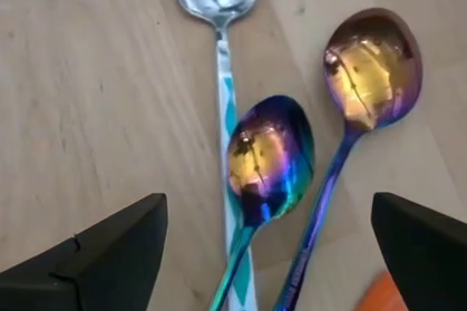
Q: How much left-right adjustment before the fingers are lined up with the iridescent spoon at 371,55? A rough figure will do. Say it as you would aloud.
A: Right by forty-five millimetres.
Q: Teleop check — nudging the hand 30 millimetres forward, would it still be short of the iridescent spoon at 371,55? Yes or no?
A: Yes.
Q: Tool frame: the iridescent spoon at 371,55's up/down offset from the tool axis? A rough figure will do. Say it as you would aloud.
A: Up by thirty-eight millimetres.
